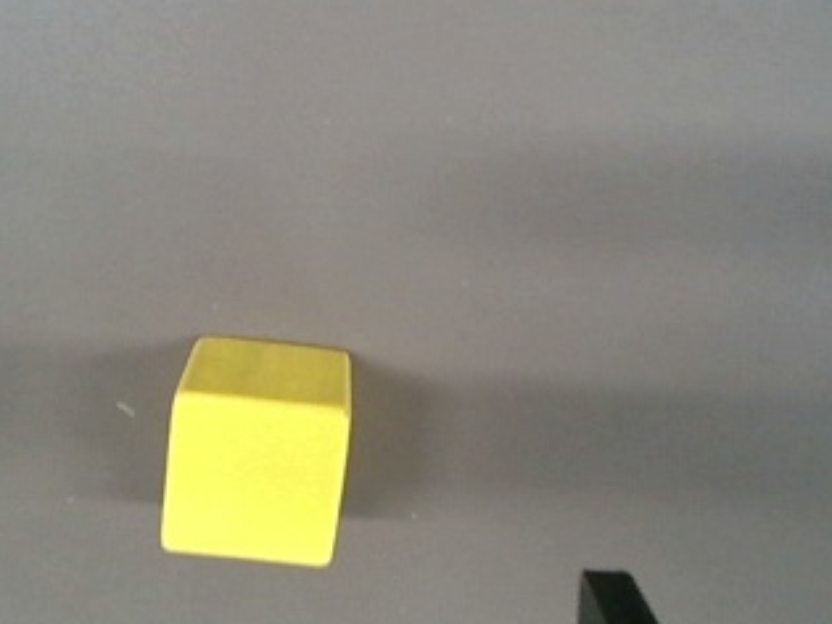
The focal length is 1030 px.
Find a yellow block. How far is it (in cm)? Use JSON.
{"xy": [257, 450], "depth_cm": 28.5}
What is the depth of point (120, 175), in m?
0.318
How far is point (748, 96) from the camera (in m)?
0.310
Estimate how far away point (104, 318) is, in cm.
32.8
